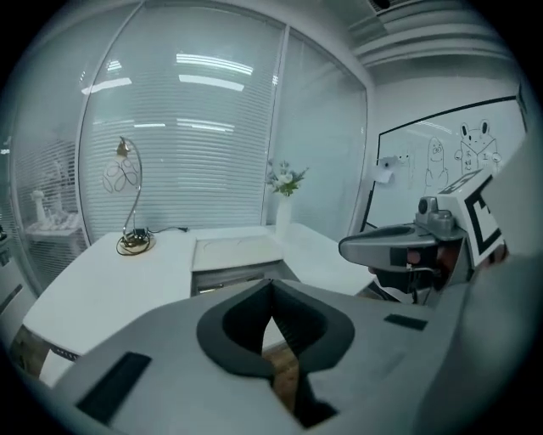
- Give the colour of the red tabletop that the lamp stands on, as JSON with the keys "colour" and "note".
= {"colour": "white", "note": "The tabletop under the lamp is white, not red."}
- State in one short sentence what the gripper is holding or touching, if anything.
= The gripper doesn't appear to be holding anything.
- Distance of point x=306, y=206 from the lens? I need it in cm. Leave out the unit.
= 93.9
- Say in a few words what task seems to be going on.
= Unclear; perhaps approaching a white desk
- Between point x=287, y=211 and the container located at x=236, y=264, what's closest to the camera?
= container located at x=236, y=264
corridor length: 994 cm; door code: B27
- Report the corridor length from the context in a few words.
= 994 cm
